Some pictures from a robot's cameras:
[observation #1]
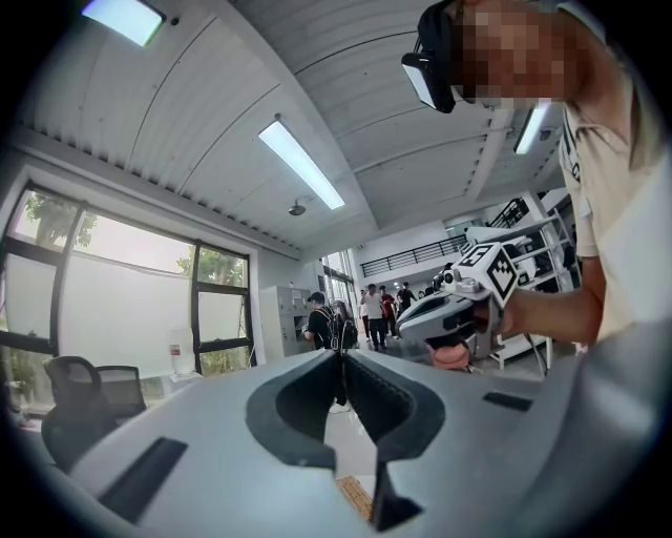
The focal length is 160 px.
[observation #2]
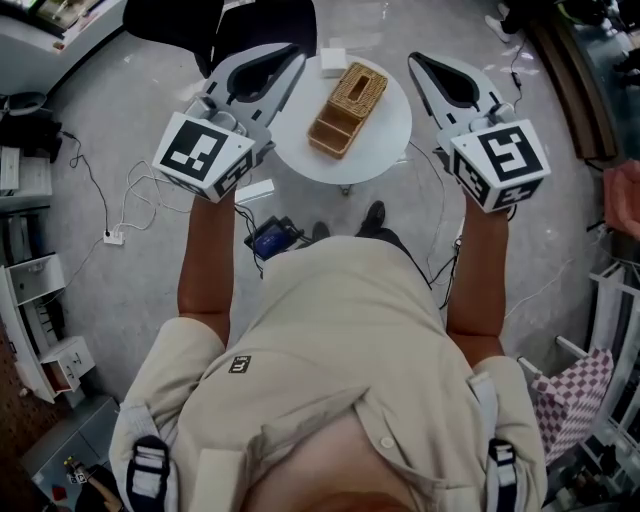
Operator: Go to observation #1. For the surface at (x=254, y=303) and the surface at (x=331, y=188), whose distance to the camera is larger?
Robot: The surface at (x=254, y=303)
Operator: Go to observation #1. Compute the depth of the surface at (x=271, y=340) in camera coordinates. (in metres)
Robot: 2.18 m
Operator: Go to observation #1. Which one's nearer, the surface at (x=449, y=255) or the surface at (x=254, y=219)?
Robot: The surface at (x=254, y=219)
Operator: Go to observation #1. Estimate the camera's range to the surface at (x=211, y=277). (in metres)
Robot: 2.08 m
